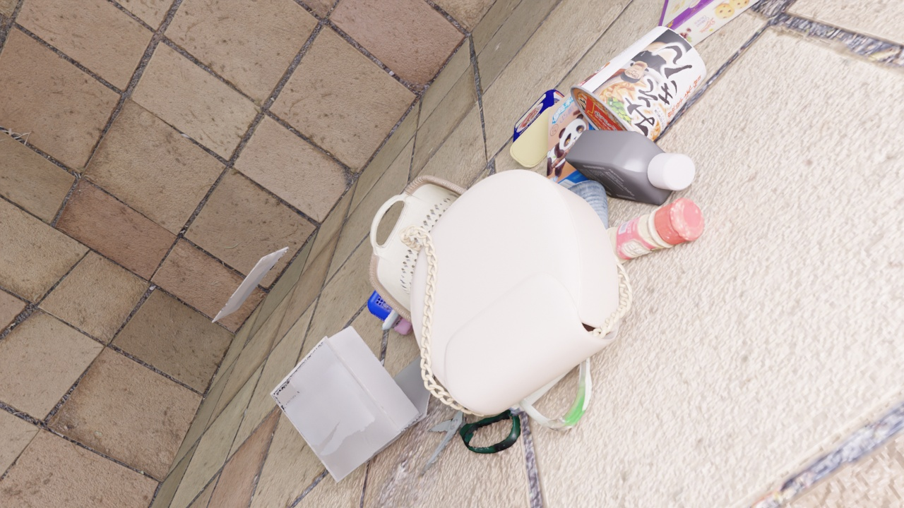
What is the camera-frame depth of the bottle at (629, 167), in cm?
71.4
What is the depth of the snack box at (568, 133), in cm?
92.7
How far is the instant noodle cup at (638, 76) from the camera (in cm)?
78.9
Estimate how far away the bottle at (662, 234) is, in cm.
65.2
